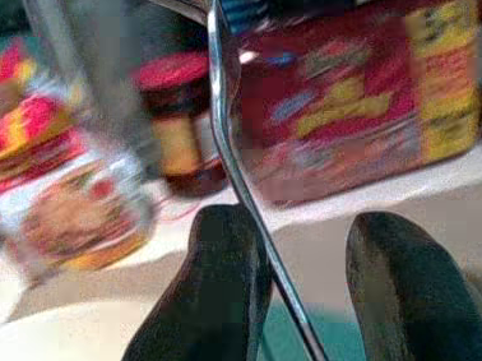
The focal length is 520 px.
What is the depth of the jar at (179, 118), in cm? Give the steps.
Actual span ≈ 11.7 cm
Edges: (170, 56), (192, 197)
Apparent span = √((192 − 170)² + (197 − 56)²) = 143 px
Distance from the camera = focal length × actual span / apparent span = 520 × 11.7 / 143 = 42.5 cm
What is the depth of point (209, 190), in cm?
43.6
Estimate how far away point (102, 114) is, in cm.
45.2
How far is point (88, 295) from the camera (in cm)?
34.2
